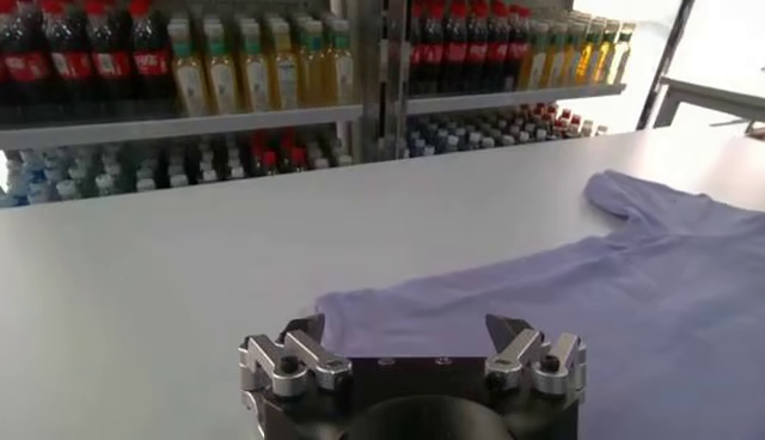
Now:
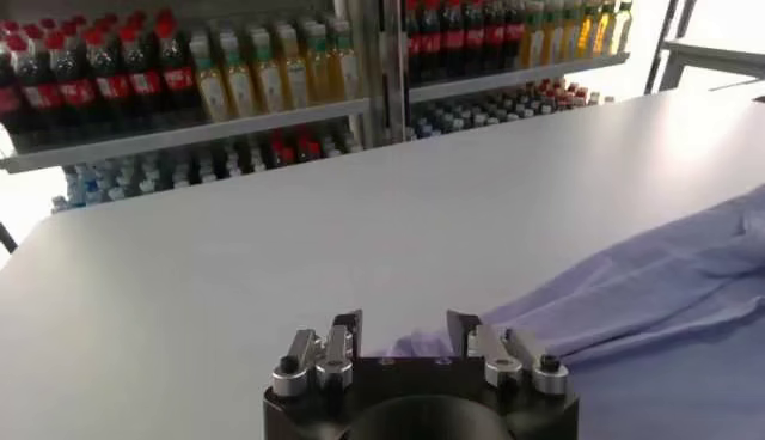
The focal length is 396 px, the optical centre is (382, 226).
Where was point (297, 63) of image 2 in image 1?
[287, 60]
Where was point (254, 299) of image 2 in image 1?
[227, 355]
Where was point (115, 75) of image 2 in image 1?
[75, 52]
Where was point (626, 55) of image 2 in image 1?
[623, 86]
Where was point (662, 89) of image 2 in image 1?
[658, 123]
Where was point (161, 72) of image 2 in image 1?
[132, 54]
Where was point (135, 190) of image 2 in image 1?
[91, 185]
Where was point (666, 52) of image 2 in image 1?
[664, 86]
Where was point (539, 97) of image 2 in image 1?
[534, 120]
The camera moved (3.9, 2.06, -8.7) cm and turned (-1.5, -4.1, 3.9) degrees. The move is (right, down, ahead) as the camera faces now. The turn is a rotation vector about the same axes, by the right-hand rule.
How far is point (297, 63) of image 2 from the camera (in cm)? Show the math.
In image 1: (287, 60)
Lens distortion: small
With the camera's turn undone = (287, 60) rotated by (1.5, 4.1, -3.9) degrees = (304, 56)
Shift in x = 304 − 297 = 7 px, too small to triangulate
Estimated depth ≈ 102.1 cm
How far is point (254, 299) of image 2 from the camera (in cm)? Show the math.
In image 1: (227, 355)
Lens distortion: small
With the camera's turn undone = (227, 355) rotated by (1.5, 4.1, -3.9) degrees = (268, 350)
Shift in y = 350 − 299 = 51 px
Pixels from centre = 350 − 226 = 124 px
Depth = (focal length × move down − pixels from centre × move ahead) / shift = (396 × 2.06 − 124 × (-8.7)) / 51 = (815.76 − (-1078.8)) / 51 = 1894.56 / 51 = 37.1 cm
